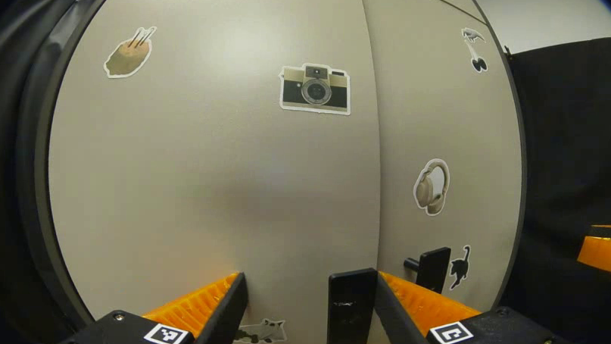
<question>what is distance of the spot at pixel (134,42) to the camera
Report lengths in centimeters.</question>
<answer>12.7cm.</answer>
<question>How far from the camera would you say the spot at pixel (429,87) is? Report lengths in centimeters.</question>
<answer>19.4cm.</answer>
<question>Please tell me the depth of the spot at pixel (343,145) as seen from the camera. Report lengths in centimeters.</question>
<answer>16.4cm.</answer>
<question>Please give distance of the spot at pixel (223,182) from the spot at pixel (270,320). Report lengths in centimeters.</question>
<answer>11.9cm.</answer>
